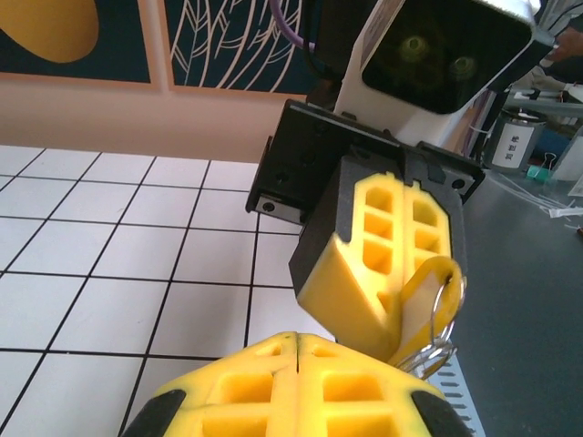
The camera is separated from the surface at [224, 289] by 43.9 cm.
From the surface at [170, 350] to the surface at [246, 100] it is 46.4 cm.
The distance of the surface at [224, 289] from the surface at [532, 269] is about 43.0 cm.
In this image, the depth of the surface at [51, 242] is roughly 47.4 cm.
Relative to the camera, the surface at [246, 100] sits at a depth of 66.5 cm.
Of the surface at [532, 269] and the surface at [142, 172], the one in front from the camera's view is the surface at [532, 269].
